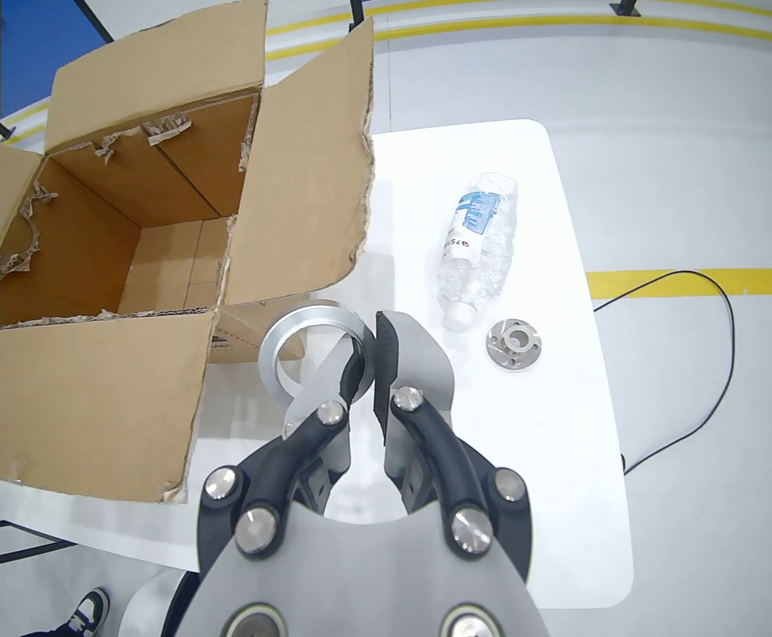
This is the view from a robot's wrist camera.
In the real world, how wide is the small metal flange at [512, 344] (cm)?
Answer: It measures about 5.6 cm.
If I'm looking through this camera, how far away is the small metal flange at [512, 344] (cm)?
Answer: 30.9 cm or so.
